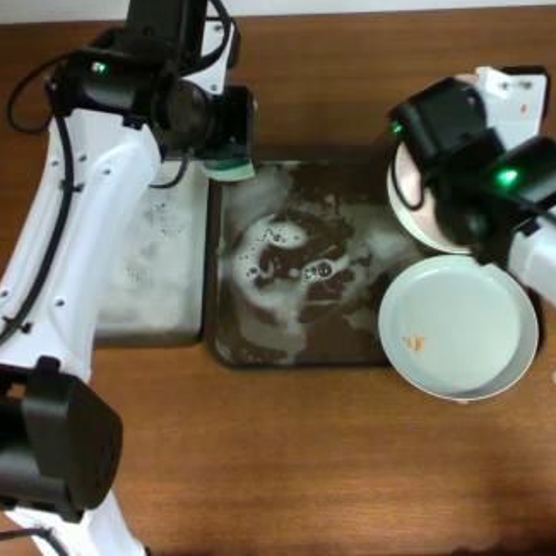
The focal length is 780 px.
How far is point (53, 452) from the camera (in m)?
0.455
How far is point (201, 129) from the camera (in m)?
0.668
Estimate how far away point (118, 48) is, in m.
0.595
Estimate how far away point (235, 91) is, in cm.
70.9
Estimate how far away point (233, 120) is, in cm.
71.0
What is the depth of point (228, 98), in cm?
71.0
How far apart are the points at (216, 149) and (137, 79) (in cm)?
18.3
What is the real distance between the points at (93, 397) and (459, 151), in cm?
30.3
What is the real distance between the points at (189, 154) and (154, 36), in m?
0.147
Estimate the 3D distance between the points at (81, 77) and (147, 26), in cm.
8.2
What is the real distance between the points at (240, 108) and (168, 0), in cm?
13.9
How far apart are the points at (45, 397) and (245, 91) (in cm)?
36.2
